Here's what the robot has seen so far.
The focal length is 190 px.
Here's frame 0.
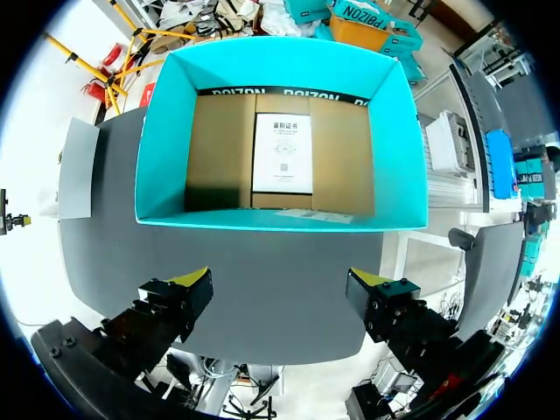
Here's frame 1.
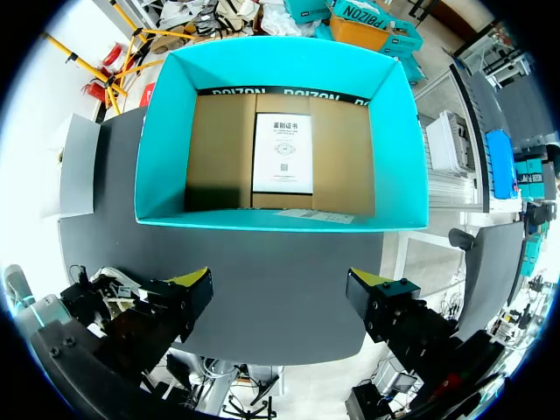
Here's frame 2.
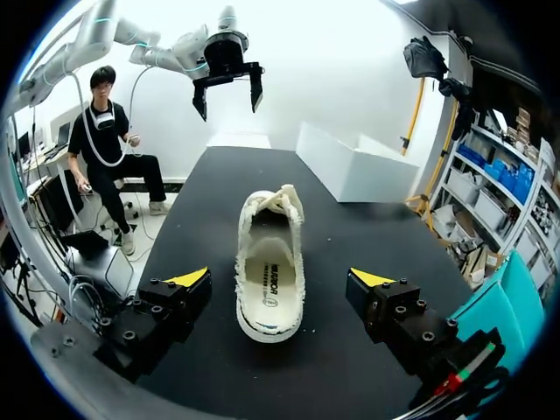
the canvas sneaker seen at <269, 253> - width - 3.0 inches
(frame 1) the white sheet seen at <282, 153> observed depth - 13.7 inches
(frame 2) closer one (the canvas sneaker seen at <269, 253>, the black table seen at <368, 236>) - the canvas sneaker
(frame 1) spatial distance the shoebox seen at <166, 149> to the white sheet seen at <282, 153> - 8.5 inches
